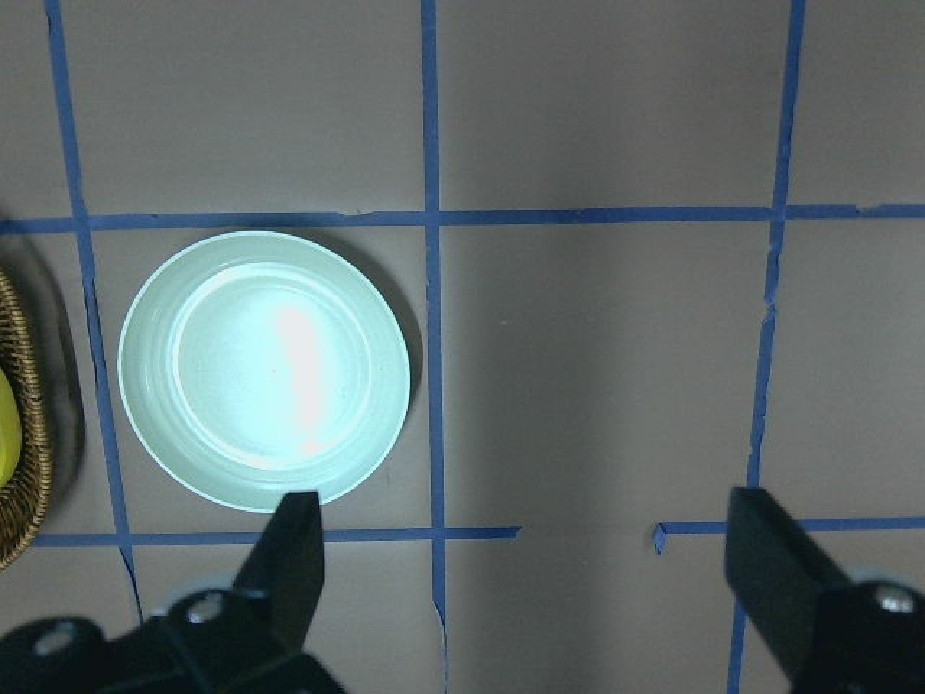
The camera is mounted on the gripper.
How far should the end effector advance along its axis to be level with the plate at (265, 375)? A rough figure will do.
Something like 32 cm.

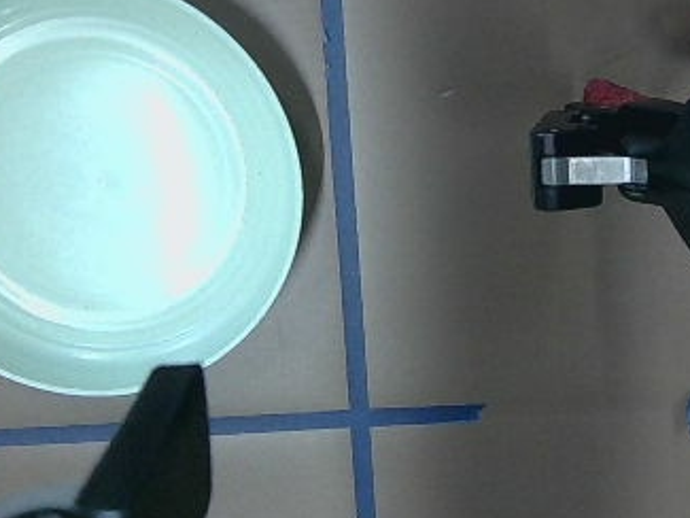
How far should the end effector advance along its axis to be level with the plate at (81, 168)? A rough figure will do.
Something like 30 cm.

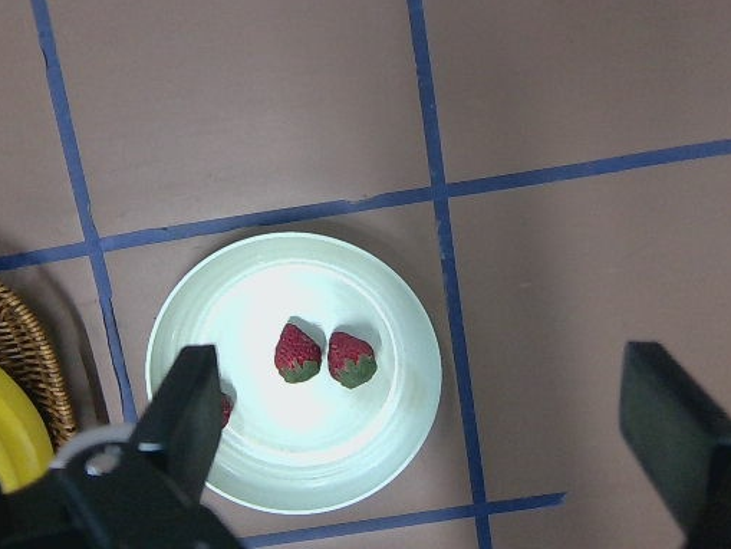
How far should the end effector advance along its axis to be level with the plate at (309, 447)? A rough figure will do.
Something like 32 cm.

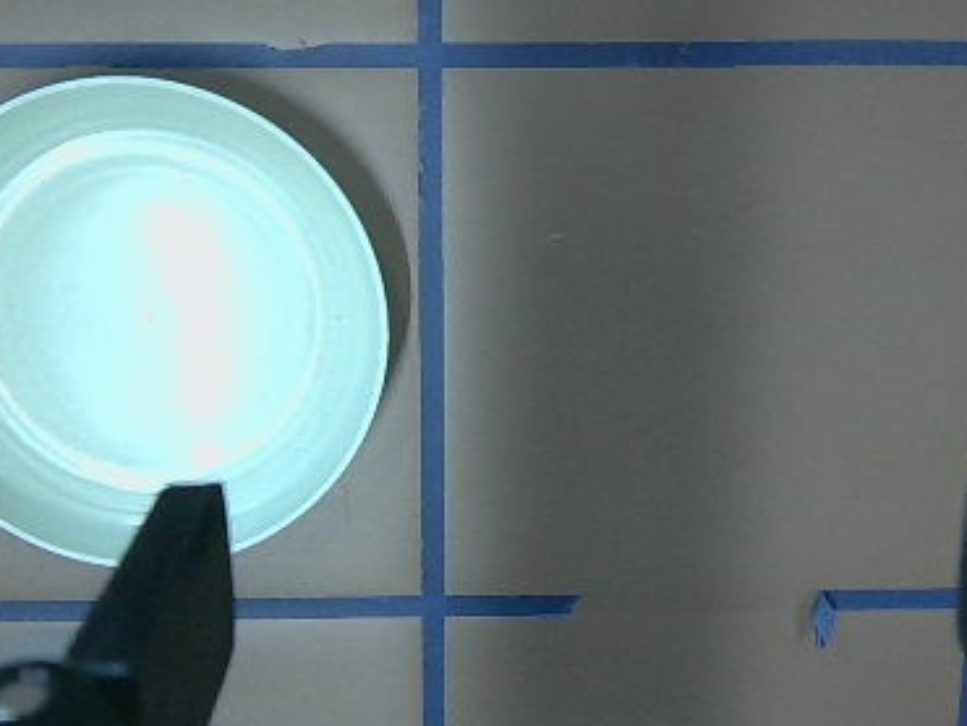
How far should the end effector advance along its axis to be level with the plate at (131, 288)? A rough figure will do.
Something like 33 cm.

